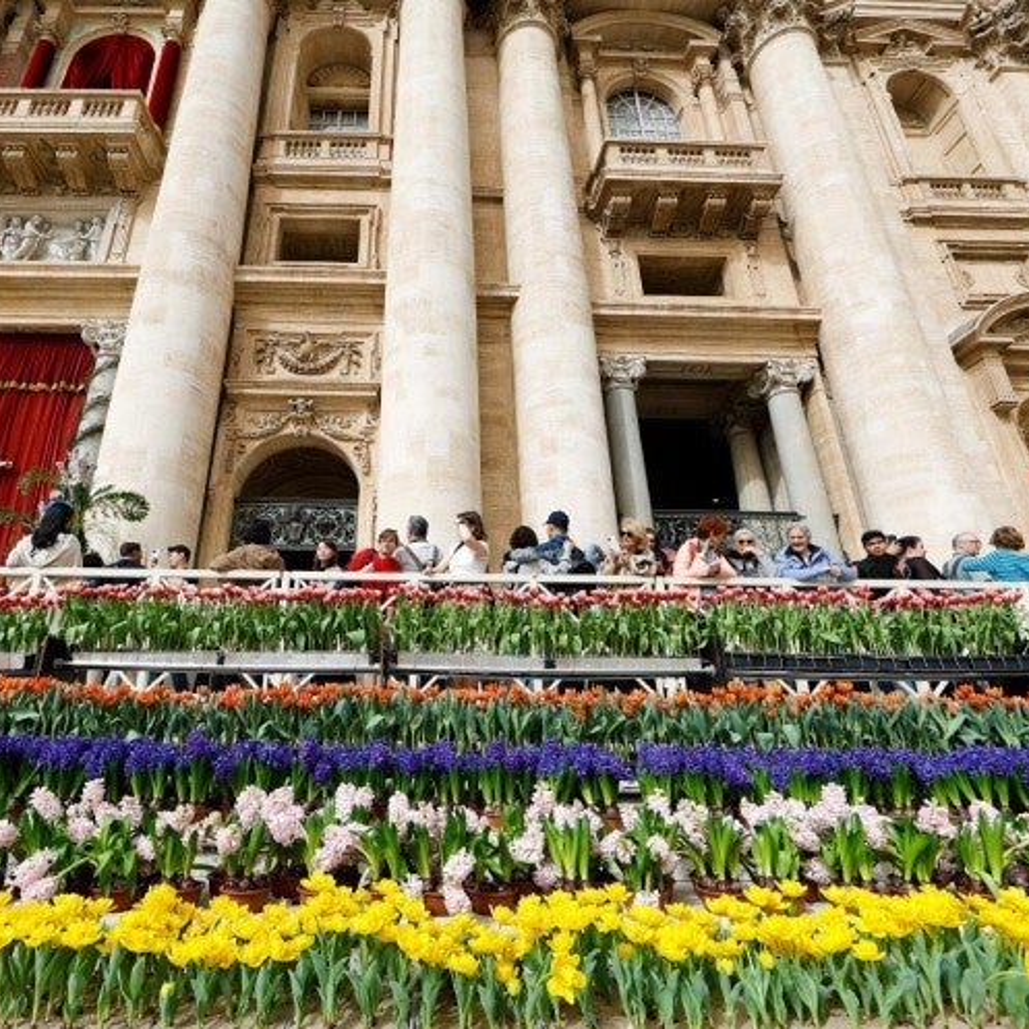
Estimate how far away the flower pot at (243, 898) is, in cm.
259.6
